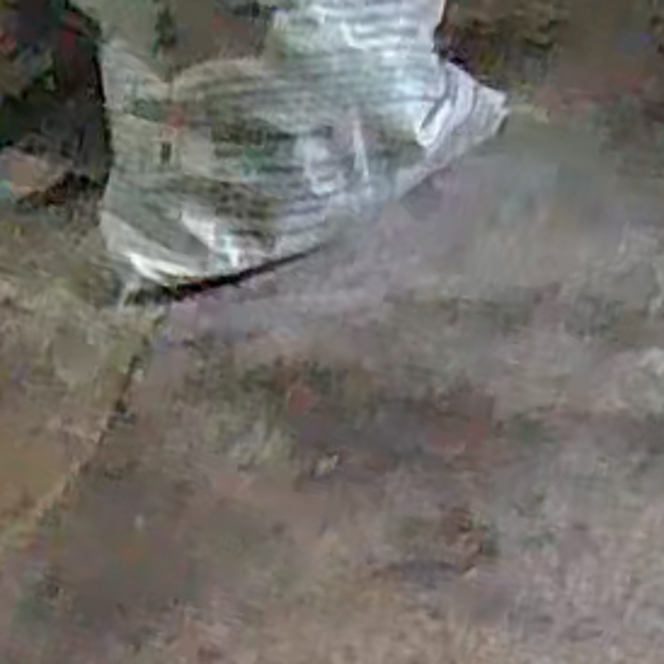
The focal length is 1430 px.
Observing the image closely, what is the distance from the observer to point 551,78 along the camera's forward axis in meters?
1.517

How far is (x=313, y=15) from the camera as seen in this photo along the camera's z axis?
1.185m

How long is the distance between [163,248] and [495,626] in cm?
47.1

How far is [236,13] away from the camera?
46.65 inches

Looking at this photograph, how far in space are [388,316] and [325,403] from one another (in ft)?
0.421

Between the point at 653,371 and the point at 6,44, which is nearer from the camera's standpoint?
the point at 653,371

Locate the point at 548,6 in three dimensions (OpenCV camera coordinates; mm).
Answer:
(238, -355, 1641)

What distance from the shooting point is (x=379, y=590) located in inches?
38.26

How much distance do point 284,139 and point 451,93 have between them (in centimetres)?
18.8

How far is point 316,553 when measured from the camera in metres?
1.003

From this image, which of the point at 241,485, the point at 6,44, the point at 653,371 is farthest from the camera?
the point at 6,44

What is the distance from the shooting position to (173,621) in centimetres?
95.6

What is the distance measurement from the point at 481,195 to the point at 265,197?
237mm

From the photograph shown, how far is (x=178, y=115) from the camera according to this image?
122.2 cm

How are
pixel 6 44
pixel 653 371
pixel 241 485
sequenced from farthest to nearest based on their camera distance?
pixel 6 44 → pixel 653 371 → pixel 241 485

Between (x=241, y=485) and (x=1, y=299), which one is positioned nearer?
(x=241, y=485)

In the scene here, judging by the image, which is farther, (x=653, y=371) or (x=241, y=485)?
(x=653, y=371)

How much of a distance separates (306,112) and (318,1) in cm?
8.6

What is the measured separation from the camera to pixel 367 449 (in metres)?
1.088

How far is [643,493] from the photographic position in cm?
104.9

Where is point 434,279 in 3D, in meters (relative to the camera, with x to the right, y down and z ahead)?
(0.089, -0.044, 1.264)

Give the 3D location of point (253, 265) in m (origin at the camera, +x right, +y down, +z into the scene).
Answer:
(-0.067, -0.055, 1.225)

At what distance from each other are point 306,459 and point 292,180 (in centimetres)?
25.5
